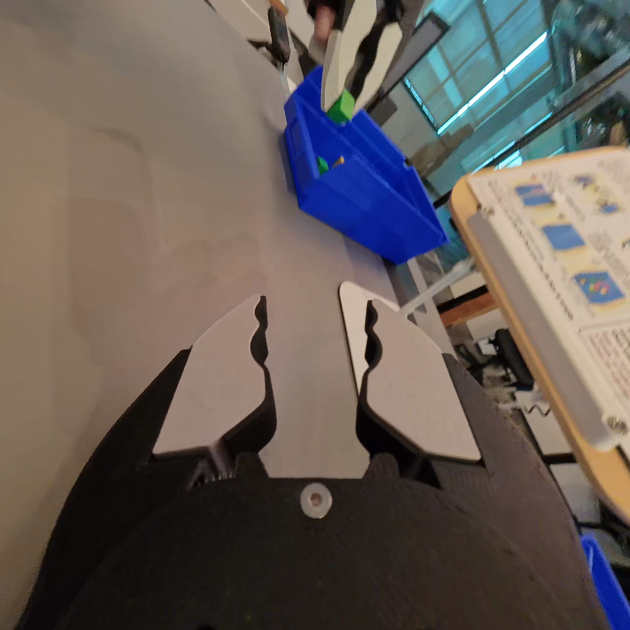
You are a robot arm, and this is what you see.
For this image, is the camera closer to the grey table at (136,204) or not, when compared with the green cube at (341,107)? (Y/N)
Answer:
Y
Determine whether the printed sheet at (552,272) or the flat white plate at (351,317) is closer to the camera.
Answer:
The printed sheet, it seems.
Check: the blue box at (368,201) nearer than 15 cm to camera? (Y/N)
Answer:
N
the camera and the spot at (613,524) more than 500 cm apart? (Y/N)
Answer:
N
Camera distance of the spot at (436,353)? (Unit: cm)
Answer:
Approximately 9.2 cm.
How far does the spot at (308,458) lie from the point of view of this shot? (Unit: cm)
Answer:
The spot at (308,458) sits about 21.3 cm away.
